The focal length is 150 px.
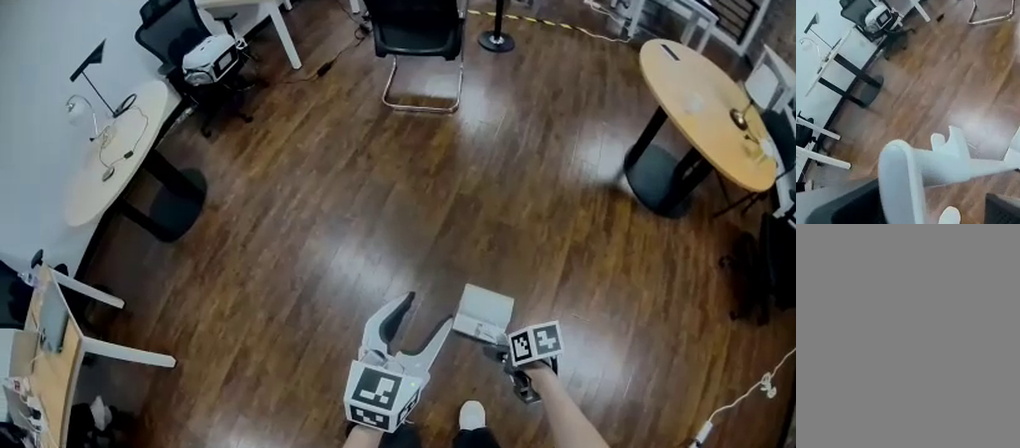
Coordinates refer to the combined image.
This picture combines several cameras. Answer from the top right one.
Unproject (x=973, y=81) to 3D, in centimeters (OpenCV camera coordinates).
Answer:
(48.5, -22.7, 101.9)

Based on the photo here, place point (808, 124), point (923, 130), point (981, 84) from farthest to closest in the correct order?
point (808, 124), point (923, 130), point (981, 84)

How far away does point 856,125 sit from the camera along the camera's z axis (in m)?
1.993

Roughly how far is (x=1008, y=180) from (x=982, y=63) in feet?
2.808

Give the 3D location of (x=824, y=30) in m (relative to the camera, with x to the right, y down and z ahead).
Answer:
(-1.376, -1.265, 2.118)

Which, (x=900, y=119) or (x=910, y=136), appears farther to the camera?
(x=900, y=119)

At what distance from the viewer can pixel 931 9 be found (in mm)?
2243

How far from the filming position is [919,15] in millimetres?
2431

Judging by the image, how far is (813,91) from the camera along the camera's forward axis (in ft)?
7.960

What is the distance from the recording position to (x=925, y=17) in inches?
78.90

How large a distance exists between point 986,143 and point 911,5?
3.061m

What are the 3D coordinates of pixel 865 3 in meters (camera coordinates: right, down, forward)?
(-0.715, -1.620, 1.974)

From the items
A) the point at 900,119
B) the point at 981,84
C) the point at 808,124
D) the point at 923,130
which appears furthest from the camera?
the point at 808,124

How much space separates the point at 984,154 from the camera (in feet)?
2.467

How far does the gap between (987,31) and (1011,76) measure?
2.038 feet

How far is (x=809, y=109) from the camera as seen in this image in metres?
2.485

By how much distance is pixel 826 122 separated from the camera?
271.5 cm

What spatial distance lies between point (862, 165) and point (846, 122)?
959mm

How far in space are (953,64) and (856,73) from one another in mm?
1176

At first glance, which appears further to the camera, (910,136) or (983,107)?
(910,136)

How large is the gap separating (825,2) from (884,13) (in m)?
1.119

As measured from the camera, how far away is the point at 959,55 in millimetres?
1256

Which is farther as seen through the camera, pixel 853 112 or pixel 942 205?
pixel 853 112
